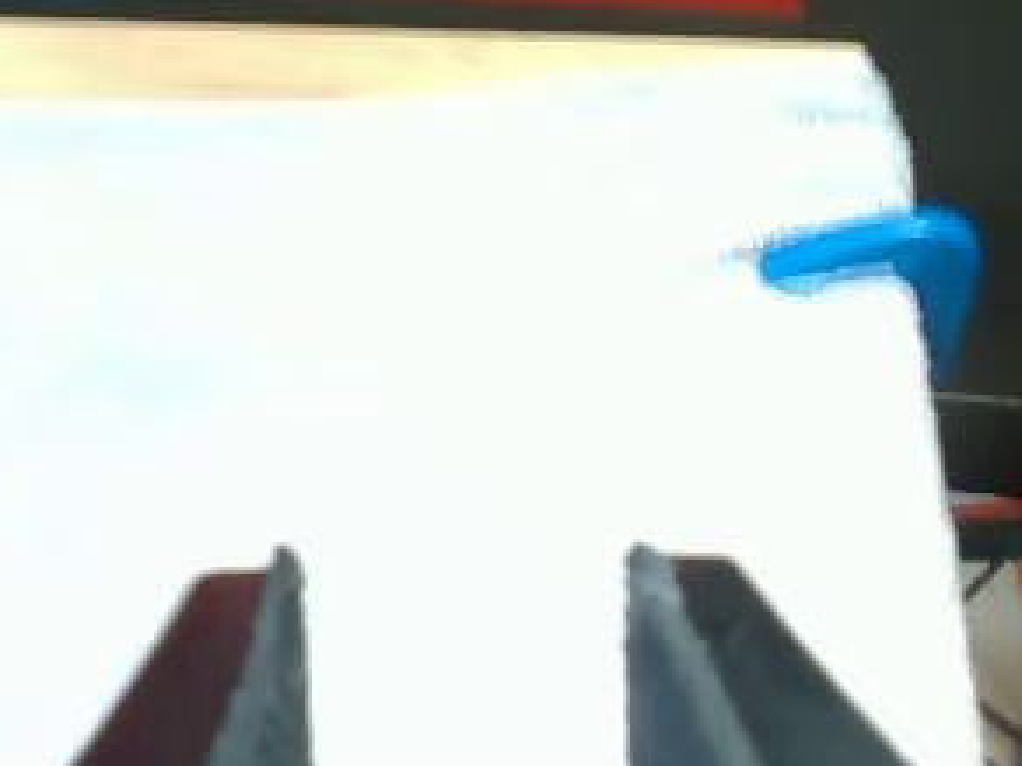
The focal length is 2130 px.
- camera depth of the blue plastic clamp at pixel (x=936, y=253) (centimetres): 55.1
